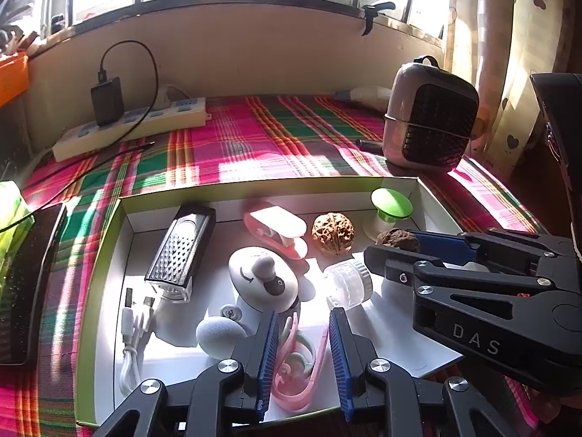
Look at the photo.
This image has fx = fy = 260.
Query: Let's figure out how wide the walnut at (333, 232) is.
Result: Approximately 2.9 centimeters
Query: What is the direct line distance between the pink clip at (281, 230) and the walnut at (333, 232)?
Result: Approximately 3.3 centimeters
